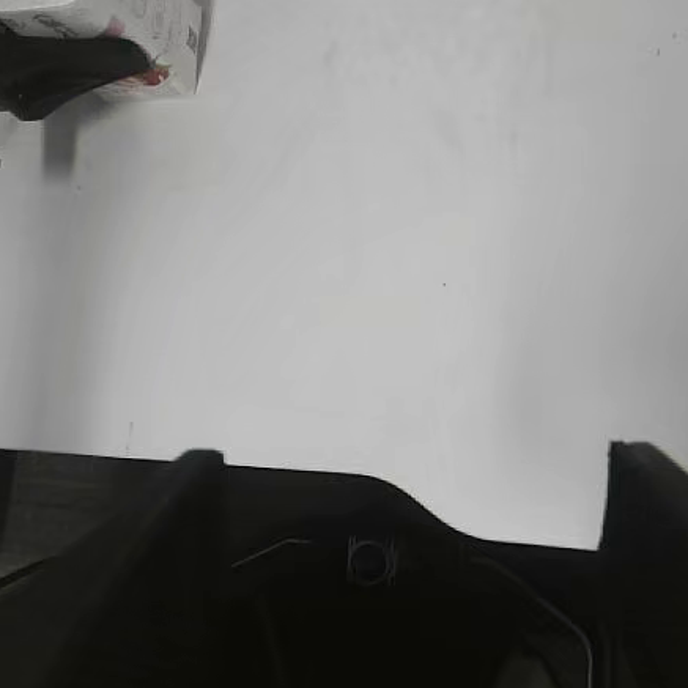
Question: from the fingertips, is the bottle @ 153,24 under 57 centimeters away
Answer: yes

